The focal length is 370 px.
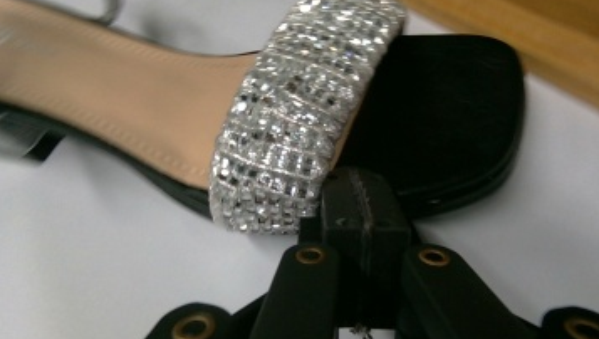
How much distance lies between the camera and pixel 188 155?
0.134 metres

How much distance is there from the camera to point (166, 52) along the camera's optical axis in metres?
0.161

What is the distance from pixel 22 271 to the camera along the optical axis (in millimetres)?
142

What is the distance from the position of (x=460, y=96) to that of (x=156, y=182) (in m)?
0.111

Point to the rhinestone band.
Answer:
[304,111]

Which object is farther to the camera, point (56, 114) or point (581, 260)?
point (56, 114)

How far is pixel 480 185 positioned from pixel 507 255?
23 millimetres

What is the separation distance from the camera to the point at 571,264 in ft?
0.340

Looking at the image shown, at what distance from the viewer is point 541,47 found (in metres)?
0.138

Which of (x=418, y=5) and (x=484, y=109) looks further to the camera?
(x=418, y=5)

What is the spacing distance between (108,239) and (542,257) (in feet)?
0.492

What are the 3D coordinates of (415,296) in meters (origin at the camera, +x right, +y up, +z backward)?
(0.021, -0.022, -0.064)

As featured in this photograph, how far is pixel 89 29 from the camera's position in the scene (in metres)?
0.163

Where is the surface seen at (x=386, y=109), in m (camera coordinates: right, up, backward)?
(0.029, 0.020, -0.119)

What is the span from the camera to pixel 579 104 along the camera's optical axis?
0.129m

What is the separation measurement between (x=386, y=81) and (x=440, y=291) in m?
0.087

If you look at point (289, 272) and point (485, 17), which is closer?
point (289, 272)

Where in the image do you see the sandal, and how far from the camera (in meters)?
(170, 126), 0.141 meters

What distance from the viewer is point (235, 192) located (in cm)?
11.2
